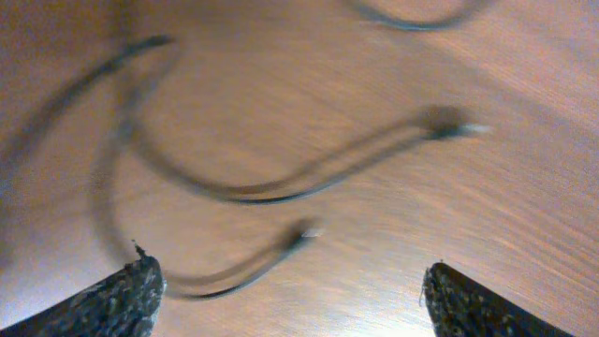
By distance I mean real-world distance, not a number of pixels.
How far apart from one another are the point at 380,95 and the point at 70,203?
204 mm

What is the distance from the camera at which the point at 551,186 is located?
212 mm

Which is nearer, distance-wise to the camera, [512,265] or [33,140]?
[33,140]

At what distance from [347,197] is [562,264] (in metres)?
0.165

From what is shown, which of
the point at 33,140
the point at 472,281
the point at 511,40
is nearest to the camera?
the point at 472,281

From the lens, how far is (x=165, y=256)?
0.187 m

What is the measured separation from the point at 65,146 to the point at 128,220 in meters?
0.058

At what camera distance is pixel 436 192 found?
0.669 feet

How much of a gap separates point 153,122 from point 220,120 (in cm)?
4.0

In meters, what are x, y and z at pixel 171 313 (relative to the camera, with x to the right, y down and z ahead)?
(-0.080, 0.090, 0.188)

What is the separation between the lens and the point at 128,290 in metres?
0.076

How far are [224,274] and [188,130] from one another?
0.093 m

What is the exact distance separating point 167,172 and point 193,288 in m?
0.074

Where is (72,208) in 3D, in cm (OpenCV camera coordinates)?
(-13.7, 2.4, 18.1)

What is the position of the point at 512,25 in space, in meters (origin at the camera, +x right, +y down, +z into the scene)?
(0.146, -0.099, 0.207)

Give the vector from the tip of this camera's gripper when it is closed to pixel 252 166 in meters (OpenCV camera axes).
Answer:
(-0.029, -0.036, 0.096)

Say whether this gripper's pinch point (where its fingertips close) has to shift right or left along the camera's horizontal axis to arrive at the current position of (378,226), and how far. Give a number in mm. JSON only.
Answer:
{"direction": "right", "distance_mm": 53}

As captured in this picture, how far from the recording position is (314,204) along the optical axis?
0.196 metres

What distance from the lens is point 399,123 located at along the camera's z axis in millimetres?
200

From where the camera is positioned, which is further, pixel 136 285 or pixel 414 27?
pixel 414 27

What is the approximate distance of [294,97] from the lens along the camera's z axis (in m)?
0.193

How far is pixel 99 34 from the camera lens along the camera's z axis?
0.594 ft

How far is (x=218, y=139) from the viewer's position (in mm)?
189

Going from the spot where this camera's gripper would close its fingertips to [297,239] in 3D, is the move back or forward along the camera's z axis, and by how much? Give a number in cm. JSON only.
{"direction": "forward", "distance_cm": 10.0}

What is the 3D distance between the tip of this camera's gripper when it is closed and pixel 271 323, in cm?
12.0

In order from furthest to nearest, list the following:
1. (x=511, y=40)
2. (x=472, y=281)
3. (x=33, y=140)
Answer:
(x=511, y=40)
(x=33, y=140)
(x=472, y=281)

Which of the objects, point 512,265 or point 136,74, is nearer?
point 136,74
